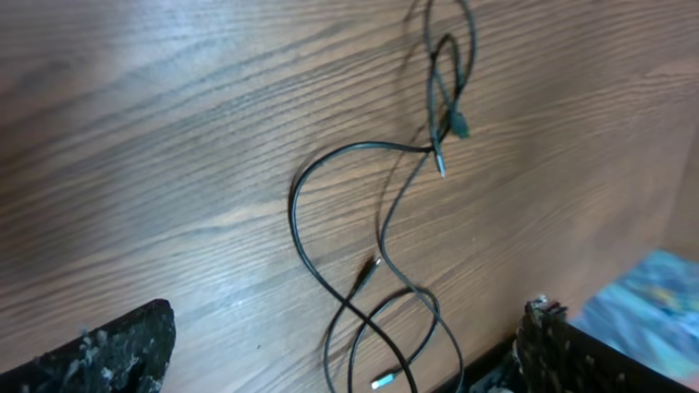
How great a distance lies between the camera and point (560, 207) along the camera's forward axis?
524mm

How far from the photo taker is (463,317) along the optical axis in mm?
485

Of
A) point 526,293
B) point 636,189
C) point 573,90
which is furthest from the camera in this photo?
point 636,189

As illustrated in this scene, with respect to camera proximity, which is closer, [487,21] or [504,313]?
[487,21]

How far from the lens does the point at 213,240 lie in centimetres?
27.2

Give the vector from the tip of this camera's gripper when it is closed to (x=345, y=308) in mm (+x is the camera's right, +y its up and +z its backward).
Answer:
(-4, -80, -270)

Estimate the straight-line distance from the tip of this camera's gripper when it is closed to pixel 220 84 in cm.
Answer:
20.2

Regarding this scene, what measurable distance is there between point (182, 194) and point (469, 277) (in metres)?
0.361

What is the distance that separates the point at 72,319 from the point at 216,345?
0.107 metres

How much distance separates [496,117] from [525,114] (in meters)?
0.051

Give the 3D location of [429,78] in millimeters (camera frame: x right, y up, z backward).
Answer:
(73, 110, -327)

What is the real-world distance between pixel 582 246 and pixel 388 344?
42.6cm

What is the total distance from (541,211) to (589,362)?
48.5 centimetres

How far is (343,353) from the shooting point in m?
0.387

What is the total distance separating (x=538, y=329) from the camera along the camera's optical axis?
8.6 centimetres

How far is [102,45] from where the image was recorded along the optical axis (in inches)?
7.94

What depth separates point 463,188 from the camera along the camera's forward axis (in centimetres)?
40.0

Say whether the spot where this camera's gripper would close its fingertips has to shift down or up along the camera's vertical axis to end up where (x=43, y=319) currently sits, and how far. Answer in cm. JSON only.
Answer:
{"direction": "down", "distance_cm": 4.6}

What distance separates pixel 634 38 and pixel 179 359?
0.665m

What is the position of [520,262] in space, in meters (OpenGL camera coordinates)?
(0.247, -0.095, -0.515)

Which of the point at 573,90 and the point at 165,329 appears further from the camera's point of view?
the point at 573,90

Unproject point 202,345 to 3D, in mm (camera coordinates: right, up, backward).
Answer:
(-124, -124, -296)

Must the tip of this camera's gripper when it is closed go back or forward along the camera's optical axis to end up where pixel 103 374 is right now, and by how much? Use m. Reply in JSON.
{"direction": "back", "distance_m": 0.026}

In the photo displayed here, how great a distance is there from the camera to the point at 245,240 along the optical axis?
0.936ft

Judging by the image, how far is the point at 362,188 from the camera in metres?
0.327

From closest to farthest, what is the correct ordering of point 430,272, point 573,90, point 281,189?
point 281,189 → point 430,272 → point 573,90
